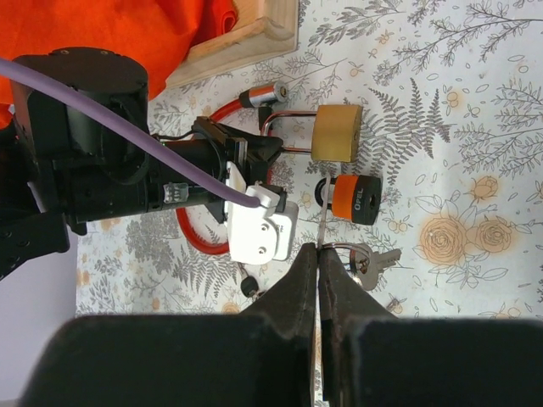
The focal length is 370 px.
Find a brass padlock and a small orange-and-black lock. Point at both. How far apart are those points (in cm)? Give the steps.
Brass padlock: at (337, 127), depth ≈ 35.5 cm
Small orange-and-black lock: at (354, 190), depth ≈ 34.4 cm
Offset in the image plane ≈ 6.3 cm
Depth offset = 35.5 - 34.4 = 1.1 cm
Distance = sqrt(offset in the image plane^2 + depth offset^2) = sqrt(6.3^2 + 1.1^2) = 6.4 cm
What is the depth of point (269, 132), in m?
0.431
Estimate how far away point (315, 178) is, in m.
0.398
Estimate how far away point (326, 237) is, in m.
0.387
